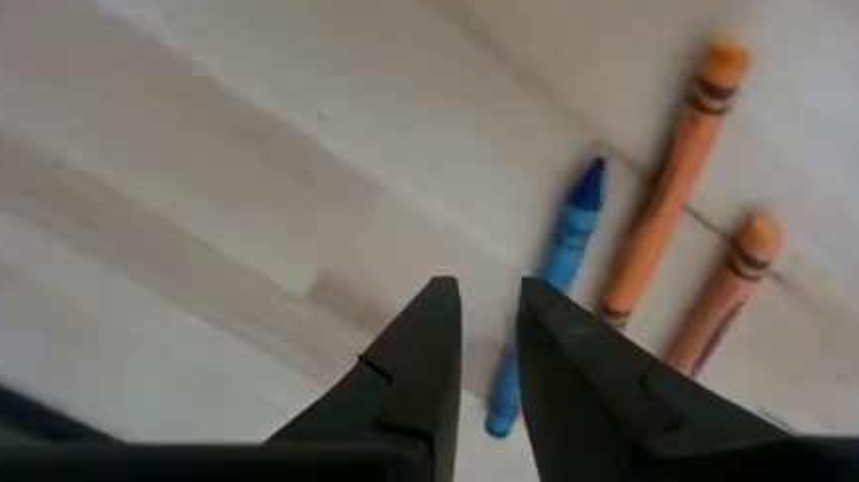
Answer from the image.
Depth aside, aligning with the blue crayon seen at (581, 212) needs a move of 0.022 m to the right and 0.002 m up.
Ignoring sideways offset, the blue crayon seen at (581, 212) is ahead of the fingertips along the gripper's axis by 0.043 m.
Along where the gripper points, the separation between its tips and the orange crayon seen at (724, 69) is 0.034 m.
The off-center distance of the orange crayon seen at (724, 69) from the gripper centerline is 0.047 m to the right.
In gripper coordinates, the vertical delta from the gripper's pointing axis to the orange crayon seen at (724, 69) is 0.036 m up.
